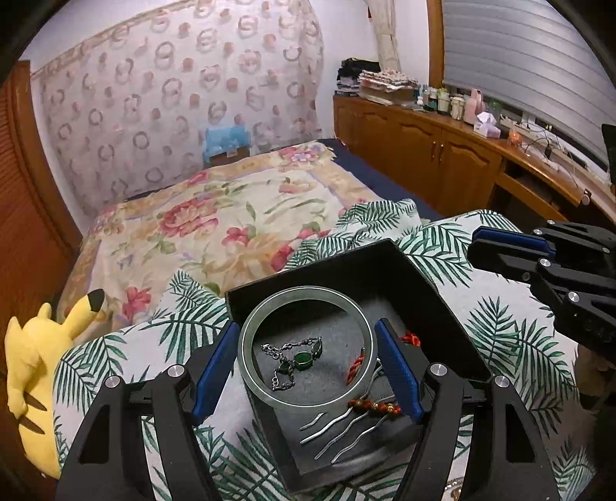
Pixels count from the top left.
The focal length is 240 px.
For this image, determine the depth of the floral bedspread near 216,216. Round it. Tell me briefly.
About 83cm from the camera.
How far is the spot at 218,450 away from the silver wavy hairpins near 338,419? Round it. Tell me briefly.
I'd say 9cm.
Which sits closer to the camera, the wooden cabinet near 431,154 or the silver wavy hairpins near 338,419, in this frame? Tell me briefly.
The silver wavy hairpins is nearer the lens.
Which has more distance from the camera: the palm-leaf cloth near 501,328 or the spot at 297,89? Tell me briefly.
The spot at 297,89 is farther.
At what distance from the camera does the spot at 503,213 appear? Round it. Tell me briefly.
Estimated at 102cm.
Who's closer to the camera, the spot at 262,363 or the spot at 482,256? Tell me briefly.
The spot at 482,256.
